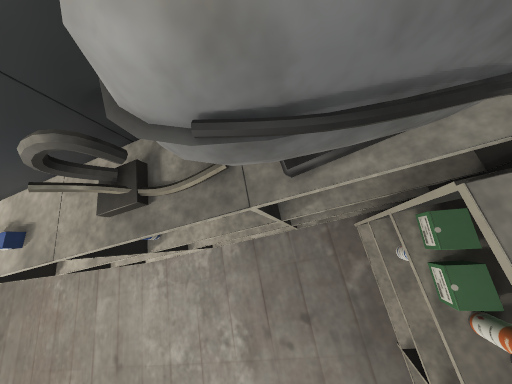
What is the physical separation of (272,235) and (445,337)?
105.5 centimetres

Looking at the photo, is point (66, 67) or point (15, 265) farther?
point (15, 265)

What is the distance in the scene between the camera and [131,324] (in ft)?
5.665

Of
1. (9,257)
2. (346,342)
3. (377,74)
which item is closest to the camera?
(377,74)

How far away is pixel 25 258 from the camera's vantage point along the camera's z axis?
68.0 cm

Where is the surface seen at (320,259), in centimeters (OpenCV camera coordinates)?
(47.5, 49.8, 136.2)

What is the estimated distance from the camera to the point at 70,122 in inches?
20.62

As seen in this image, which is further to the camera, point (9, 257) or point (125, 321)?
point (125, 321)

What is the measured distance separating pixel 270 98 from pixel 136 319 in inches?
90.85

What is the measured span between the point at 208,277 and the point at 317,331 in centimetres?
92.2

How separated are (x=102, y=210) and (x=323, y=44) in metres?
0.680

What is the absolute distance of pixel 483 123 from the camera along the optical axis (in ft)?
1.132

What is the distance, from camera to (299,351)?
1.269 m

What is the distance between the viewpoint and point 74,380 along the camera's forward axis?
1.777m

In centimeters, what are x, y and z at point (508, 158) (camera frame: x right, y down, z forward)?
(74.1, -9.8, 54.2)

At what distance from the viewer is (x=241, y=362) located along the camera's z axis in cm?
136.5

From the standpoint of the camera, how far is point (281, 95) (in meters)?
0.158

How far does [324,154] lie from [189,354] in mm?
1910

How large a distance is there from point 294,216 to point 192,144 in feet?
2.142

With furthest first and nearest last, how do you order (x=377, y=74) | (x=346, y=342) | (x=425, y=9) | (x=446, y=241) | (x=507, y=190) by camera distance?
(x=346, y=342) → (x=446, y=241) → (x=507, y=190) → (x=377, y=74) → (x=425, y=9)

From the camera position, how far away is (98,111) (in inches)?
20.00

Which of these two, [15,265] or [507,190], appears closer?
[507,190]

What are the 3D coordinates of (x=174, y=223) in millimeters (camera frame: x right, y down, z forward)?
(-225, 87, 510)
